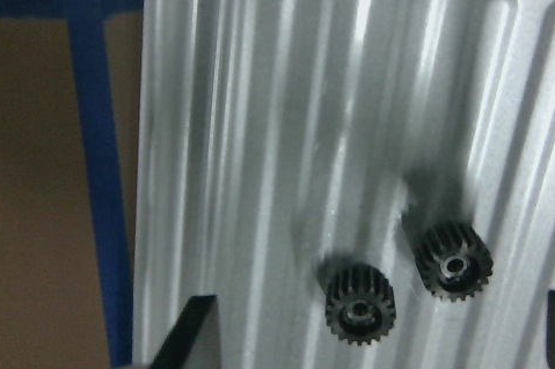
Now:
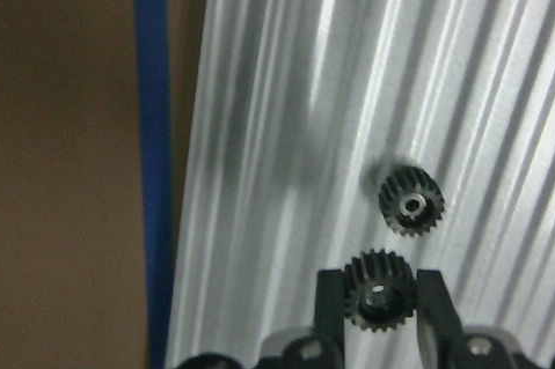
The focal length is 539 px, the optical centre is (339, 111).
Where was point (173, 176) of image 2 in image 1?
[133, 256]
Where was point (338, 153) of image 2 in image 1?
[309, 225]
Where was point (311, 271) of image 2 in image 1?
[291, 353]
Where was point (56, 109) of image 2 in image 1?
[5, 190]
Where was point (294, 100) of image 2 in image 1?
[255, 170]
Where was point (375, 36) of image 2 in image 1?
[338, 97]
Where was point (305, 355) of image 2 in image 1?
on the gripper
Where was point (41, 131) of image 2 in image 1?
out of view
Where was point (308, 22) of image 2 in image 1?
[262, 87]
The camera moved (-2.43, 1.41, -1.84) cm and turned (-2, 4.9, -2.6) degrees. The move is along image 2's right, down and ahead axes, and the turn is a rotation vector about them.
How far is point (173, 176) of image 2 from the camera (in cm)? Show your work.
In image 1: (133, 256)
Lens distortion: small
With the camera's turn undone = (133, 256) rotated by (2, -4.9, 2.6) degrees = (74, 230)
Shift in x = 74 - 173 = -99 px
Pixels from centre = 74 - 339 = -265 px
Depth = (focal length * move right - pixels from centre * move ahead) / shift = (539 * (-2.43) - (-265) * (-1.84)) / (-99) = (-1309.77 - 487.6) / (-99) = -1797.37 / (-99) = 18.2 cm
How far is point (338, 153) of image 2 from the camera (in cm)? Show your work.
In image 1: (309, 225)
Lens distortion: small
With the camera's turn undone = (309, 225) rotated by (2, -4.9, 2.6) degrees = (258, 204)
Shift in x = 258 - 338 = -80 px
Pixels from centre = 258 - 339 = -81 px
Depth = (focal length * move right - pixels from centre * move ahead) / shift = (539 * (-2.43) - (-81) * (-1.84)) / (-80) = (-1309.77 - 149.04) / (-80) = -1458.81 / (-80) = 18.2 cm
